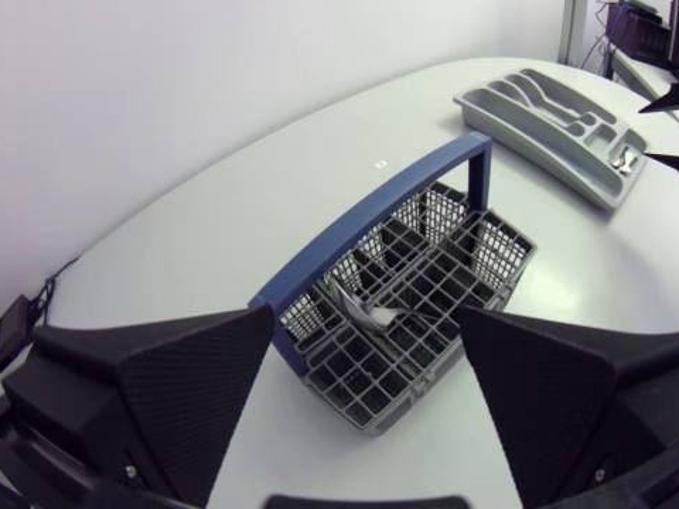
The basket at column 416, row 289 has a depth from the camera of two hundred sixty-four millimetres.
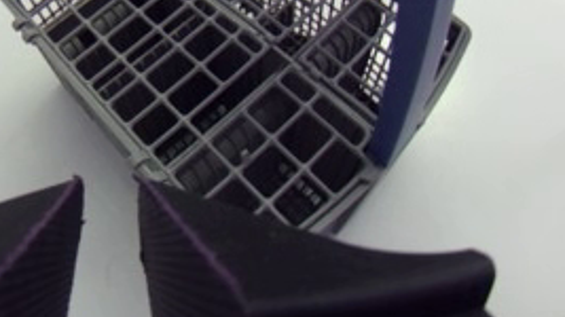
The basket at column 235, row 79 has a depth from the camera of one hundred ninety-four millimetres.
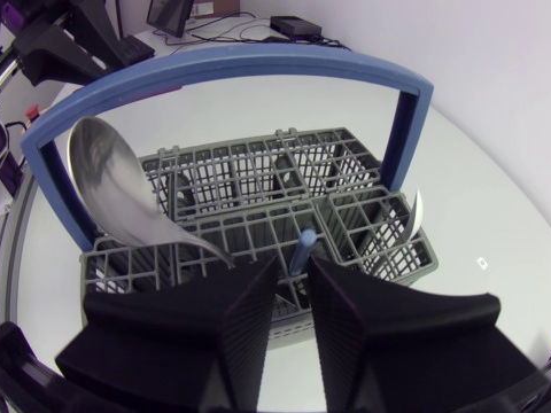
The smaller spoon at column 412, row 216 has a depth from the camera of one hundred forty-one millimetres.
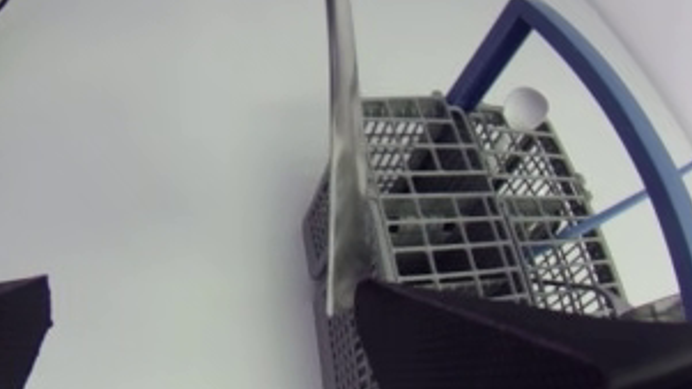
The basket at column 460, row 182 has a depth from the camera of two hundred seventy-six millimetres.
